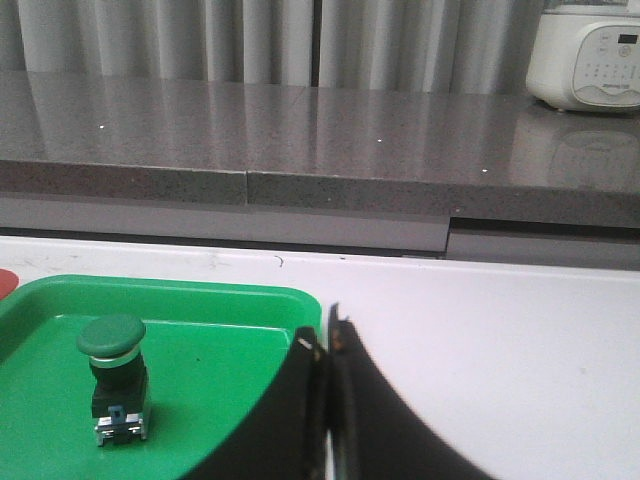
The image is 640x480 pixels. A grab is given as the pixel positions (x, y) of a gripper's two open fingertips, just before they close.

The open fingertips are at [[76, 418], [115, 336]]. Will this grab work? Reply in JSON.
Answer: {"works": true}

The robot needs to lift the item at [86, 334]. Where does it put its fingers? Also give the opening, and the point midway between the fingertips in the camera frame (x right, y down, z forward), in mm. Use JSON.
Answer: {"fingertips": [[62, 385], [167, 359]], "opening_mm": 60, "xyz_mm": [-123, 89, 306]}

